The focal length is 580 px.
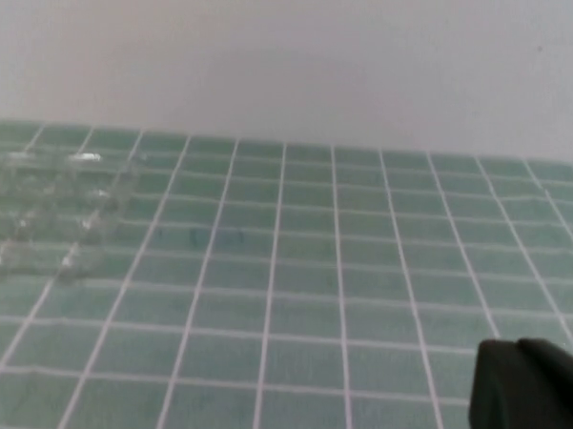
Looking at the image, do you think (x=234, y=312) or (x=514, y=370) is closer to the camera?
(x=514, y=370)

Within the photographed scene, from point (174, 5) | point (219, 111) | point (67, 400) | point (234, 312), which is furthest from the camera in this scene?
point (219, 111)

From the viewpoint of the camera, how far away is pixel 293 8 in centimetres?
51.5

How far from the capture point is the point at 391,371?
13.33 inches

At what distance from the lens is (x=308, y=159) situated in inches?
22.09

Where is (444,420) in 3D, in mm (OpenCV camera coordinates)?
(85, 111, 312)

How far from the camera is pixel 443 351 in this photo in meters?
0.36

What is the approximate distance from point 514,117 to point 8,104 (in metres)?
0.50

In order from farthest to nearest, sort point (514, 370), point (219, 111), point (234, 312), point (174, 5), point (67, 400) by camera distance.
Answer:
1. point (219, 111)
2. point (174, 5)
3. point (234, 312)
4. point (67, 400)
5. point (514, 370)

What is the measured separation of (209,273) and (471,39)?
32.1 cm

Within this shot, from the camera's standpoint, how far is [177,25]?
528 millimetres

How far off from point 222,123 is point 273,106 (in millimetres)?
55

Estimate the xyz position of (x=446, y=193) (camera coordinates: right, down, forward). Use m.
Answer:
(0.145, -0.019, 0.525)

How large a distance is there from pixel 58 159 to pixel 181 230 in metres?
0.16

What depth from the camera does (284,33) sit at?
20.81 inches

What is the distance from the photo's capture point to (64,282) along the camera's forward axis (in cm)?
38.4

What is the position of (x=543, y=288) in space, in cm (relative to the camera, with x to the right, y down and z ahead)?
(18.6, 5.3, 41.9)

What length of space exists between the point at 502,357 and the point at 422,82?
479 millimetres

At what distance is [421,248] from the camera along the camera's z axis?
0.45m

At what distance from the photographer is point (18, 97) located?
0.58 m

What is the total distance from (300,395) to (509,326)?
0.15m

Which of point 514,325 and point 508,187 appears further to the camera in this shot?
point 508,187

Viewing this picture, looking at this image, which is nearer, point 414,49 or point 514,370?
point 514,370
